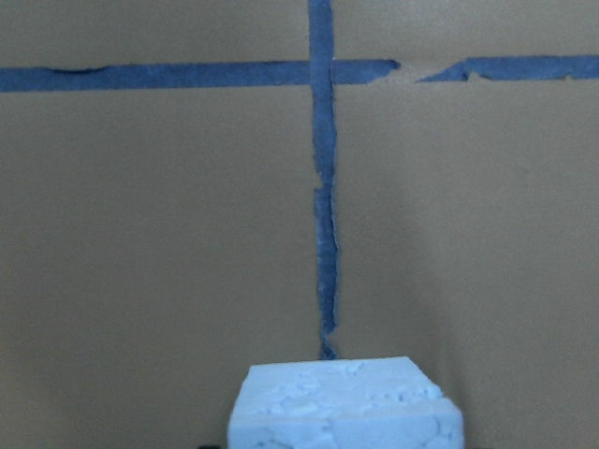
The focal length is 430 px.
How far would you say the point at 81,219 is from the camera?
0.572 feet

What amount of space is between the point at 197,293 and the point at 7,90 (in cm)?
11.4

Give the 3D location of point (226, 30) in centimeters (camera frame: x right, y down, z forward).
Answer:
(-3.1, -8.0, 17.9)

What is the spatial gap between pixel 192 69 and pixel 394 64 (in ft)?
0.274

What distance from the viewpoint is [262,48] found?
0.588 feet

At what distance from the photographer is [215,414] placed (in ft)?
0.563

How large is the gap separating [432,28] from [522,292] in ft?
0.378

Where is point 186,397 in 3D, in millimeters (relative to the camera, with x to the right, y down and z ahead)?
(-45, 69, 172)

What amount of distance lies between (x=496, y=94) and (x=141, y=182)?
0.494 feet

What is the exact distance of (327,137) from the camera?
0.178 metres

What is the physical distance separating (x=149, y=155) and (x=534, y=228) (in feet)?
0.527

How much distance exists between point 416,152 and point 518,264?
0.062 meters

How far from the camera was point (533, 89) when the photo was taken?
0.592 ft

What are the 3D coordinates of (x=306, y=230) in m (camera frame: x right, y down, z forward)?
(0.002, 0.003, 0.176)

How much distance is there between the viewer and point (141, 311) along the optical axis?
173 mm

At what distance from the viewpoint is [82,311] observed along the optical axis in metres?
0.173

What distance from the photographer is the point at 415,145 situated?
7.02 inches

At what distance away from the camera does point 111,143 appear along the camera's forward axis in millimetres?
176
